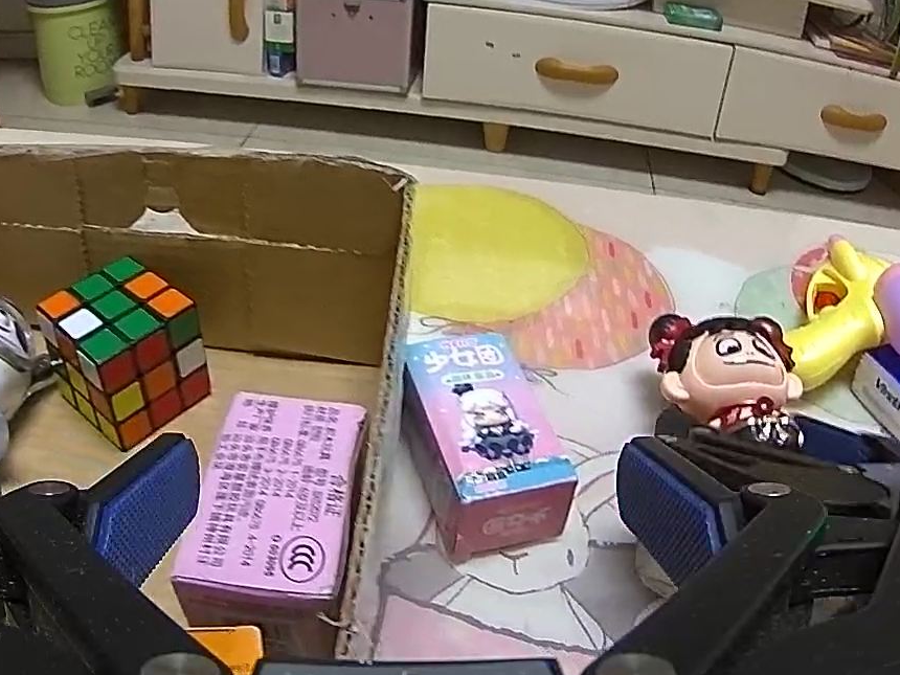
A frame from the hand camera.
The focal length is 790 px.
Q1. In the image, to move the cube at [120, 330] to the pink carton at [498, 476], is the direction down or up?
A1. down

Q2. Compared to the cube at [120, 330], is the cardboard box at [289, 250] more to the left or to the right in this photo?
A2. right

Q3. In this gripper camera view, is the pink carton at [498, 476] too wide to fit between fingers that open to 2 cm? Answer yes or no.
A3. yes

